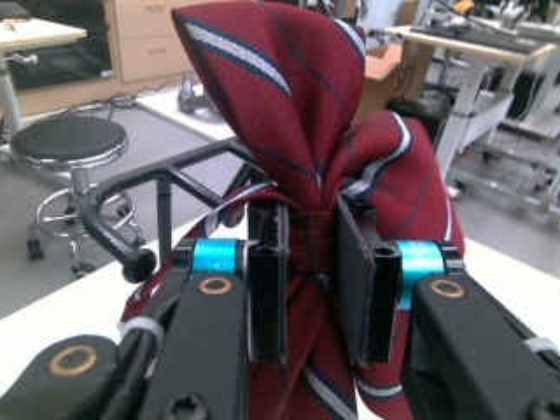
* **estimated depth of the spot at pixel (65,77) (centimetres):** 227
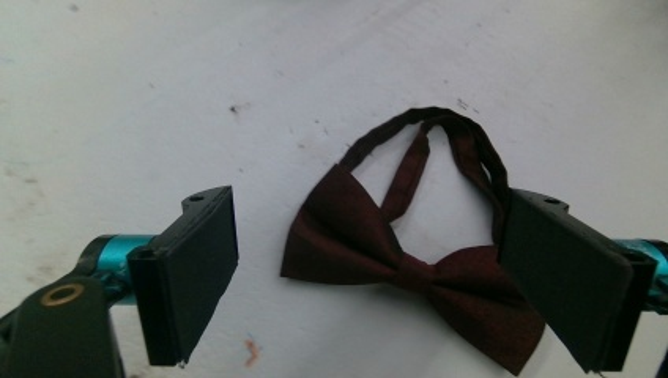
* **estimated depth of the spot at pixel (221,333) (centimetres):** 16
